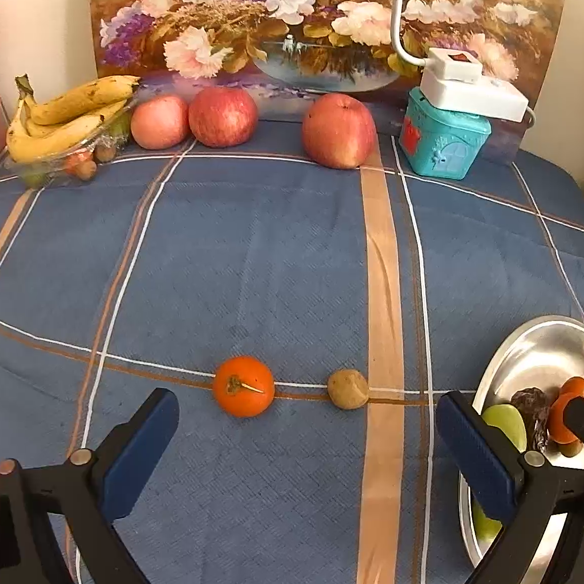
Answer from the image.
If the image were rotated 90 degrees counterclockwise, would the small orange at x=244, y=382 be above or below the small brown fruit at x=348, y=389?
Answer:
below
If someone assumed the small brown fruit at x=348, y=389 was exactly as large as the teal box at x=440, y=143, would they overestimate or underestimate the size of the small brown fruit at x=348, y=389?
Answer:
overestimate
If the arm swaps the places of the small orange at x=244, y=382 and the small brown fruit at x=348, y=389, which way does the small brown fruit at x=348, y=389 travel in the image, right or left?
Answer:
left
